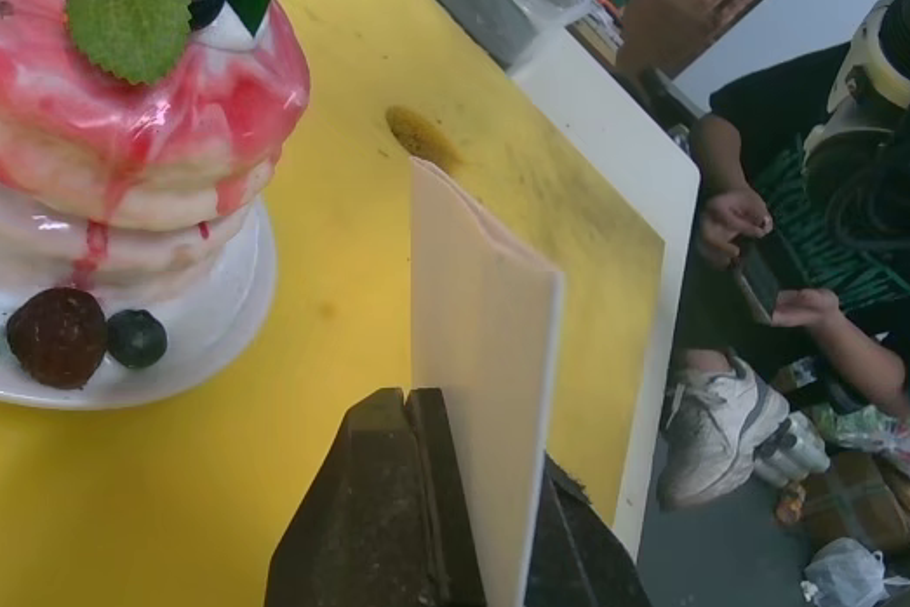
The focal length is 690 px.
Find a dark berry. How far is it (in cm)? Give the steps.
Position in the image: (58, 333)
Endpoints: (33, 296), (90, 378)
Span in the image = √((90 - 33)² + (378 - 296)²) = 100 px
Real span ≈ 1.8 cm
Depth = focal length · real span / span in the image = 690 · 1.8 / 100 = 12.4 cm
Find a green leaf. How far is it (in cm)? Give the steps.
Position in the image: (131, 16)
Endpoints: (68, 20), (188, 20)
Span in the image = 188 - 68 = 120 px
Real span ≈ 1.8 cm
Depth = focal length · real span / span in the image = 690 · 1.8 / 120 = 10.3 cm
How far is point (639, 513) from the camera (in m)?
0.289
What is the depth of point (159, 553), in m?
0.147
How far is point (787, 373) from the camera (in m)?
1.061
